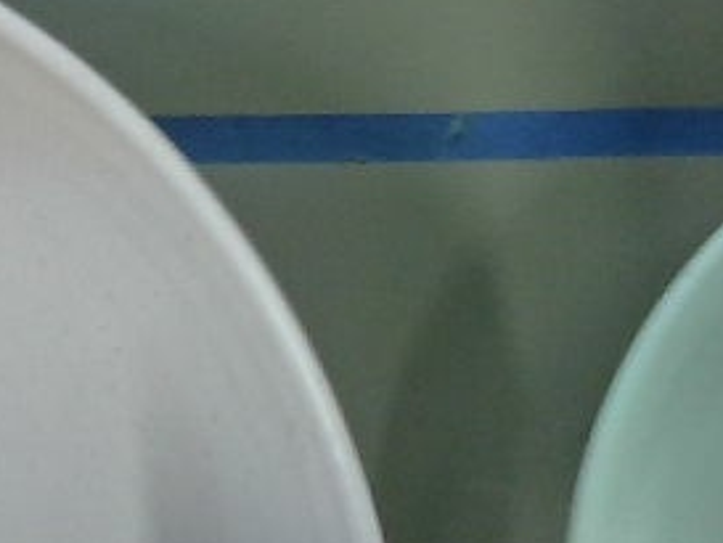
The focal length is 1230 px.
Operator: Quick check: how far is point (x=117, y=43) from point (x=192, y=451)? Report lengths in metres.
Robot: About 0.095 metres.
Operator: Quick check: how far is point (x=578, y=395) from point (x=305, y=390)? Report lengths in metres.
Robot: About 0.094 metres.
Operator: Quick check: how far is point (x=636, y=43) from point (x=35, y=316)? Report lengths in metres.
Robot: About 0.131 metres.
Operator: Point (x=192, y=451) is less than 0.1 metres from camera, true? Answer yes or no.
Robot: No.
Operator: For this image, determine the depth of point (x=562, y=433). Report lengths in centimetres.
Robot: About 24.6 centimetres.
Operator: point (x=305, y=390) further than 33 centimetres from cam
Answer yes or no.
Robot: No.
